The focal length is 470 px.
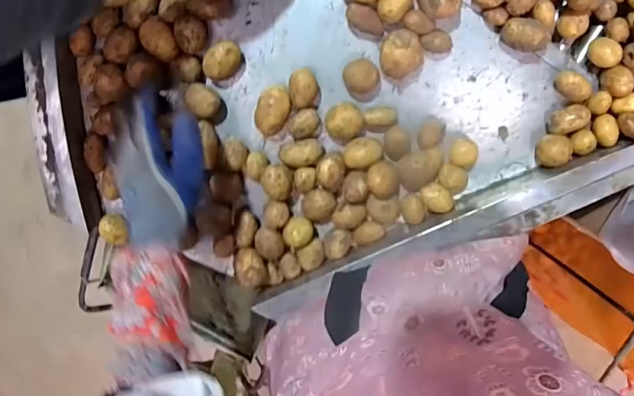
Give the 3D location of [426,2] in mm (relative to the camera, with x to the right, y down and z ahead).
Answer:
(105, -210, 460)

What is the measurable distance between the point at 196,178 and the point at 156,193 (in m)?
0.047

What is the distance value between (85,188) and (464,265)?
0.439 meters

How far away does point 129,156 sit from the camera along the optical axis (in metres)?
0.415

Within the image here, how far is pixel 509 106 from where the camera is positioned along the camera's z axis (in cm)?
52.7

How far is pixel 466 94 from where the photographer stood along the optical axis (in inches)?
20.69

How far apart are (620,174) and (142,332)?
1.814ft

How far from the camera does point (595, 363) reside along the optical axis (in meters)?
0.953

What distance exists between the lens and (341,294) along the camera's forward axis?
16.80 inches

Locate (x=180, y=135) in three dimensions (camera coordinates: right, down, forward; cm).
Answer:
(-12.9, -5.9, 42.5)

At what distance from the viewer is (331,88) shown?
531 millimetres

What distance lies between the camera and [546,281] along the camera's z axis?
118.4cm

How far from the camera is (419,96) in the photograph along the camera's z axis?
0.531 metres

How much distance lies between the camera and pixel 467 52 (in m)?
0.510

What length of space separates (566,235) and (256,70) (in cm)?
110.7

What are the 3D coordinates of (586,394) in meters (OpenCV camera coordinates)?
(0.143, 0.107, 0.208)
